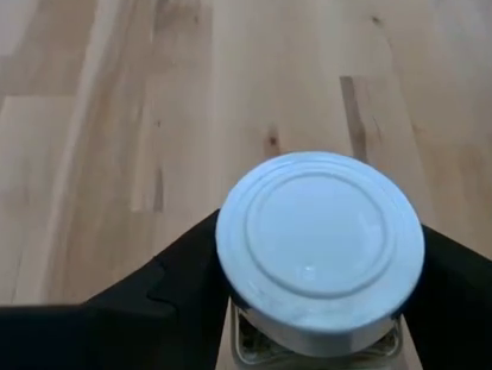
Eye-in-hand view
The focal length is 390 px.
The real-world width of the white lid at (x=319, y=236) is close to 43 mm.
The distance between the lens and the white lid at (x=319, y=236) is 80 mm.
